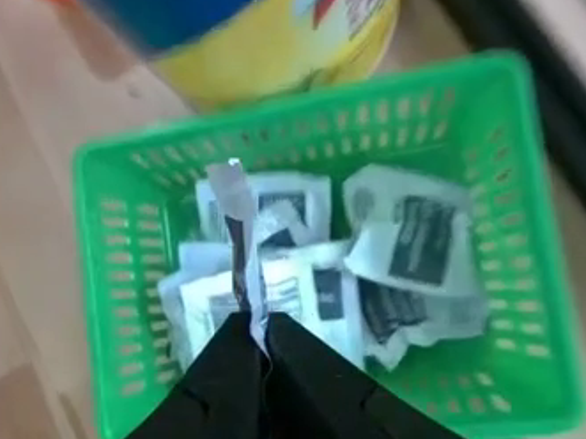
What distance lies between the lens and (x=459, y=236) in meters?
0.22

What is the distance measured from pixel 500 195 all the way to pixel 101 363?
5.79 inches

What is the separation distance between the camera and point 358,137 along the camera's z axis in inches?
8.70

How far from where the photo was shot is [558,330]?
0.571 ft

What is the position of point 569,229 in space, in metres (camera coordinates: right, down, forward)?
(0.101, 0.004, 0.229)

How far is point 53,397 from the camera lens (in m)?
0.25

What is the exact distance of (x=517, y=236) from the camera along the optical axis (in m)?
0.19

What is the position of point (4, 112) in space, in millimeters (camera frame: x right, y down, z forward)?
(-144, -54, 269)

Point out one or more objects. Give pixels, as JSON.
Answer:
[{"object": "white packet", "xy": [236, 245]}]

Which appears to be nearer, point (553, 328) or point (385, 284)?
point (553, 328)

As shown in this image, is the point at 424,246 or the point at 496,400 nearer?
the point at 496,400

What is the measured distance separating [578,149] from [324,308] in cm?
10.5

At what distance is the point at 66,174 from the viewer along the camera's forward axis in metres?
0.26

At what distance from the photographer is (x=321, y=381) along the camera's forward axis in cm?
7.6

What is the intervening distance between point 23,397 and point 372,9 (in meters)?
0.22

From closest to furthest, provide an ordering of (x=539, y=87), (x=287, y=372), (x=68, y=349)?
(x=287, y=372) < (x=539, y=87) < (x=68, y=349)

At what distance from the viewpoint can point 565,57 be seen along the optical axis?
0.22 metres
